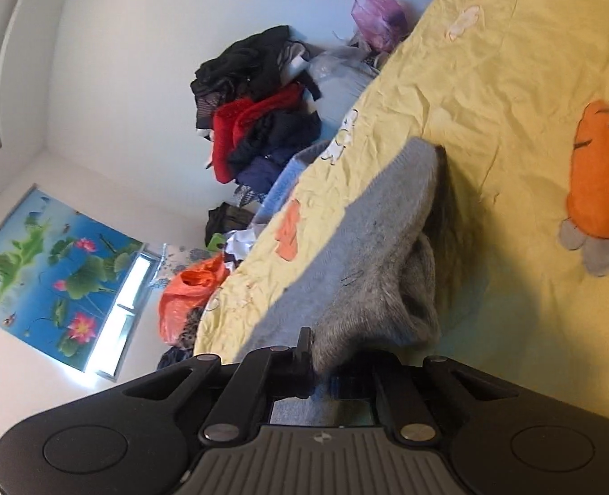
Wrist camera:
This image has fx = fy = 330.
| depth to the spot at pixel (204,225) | 3.09 m |
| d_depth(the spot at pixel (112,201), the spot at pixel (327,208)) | 2.24 m |
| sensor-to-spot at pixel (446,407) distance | 0.07 m |
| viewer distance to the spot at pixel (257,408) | 0.07 m |
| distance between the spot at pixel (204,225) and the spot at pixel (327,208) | 2.79 m |
